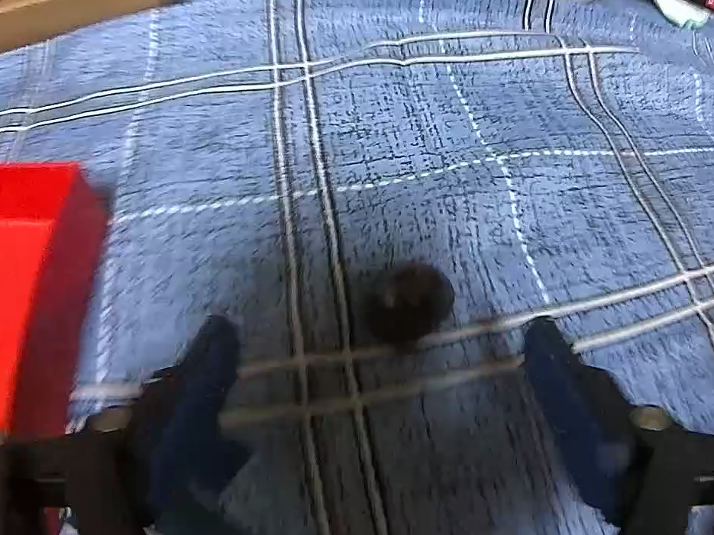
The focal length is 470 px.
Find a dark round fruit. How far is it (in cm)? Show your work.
Pixel: (410, 298)
Opposite edges: (369, 330), (442, 275)
Span in the image = √((442 − 369)² + (330 − 275)²) = 91 px
Physical span ≈ 2.8 cm
Depth = focal length × physical span ÷ span in the image = 470 × 2.8 ÷ 91 = 14.5 cm
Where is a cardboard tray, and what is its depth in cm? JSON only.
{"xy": [32, 12], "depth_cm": 21.0}
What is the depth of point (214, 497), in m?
0.11
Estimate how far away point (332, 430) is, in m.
0.12
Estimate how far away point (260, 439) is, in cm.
12.0
